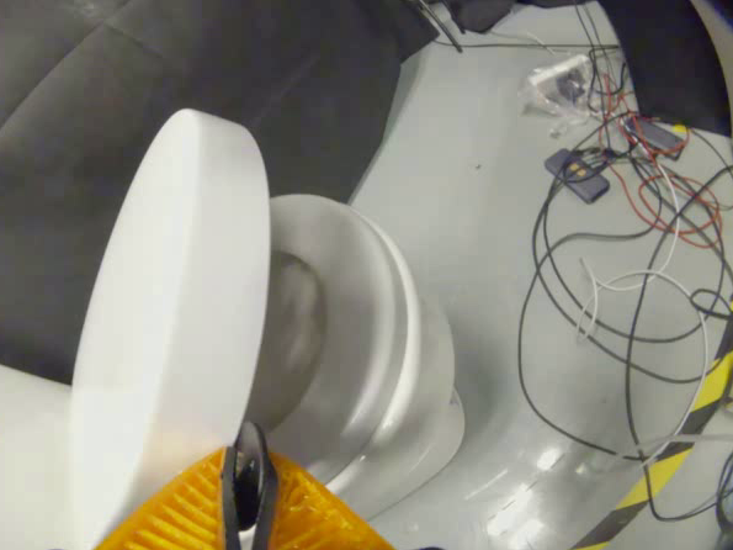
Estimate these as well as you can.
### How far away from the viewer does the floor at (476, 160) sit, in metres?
approx. 0.767 metres

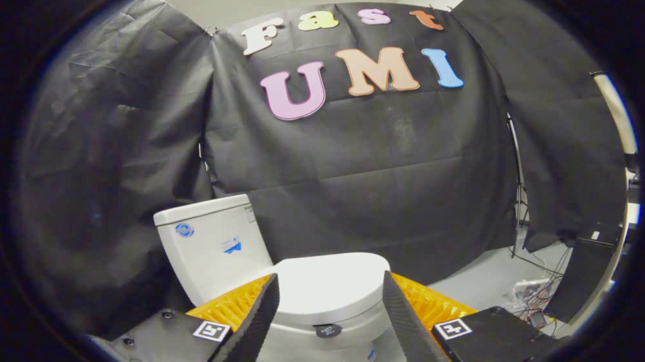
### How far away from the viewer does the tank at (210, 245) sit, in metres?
approx. 0.524 metres

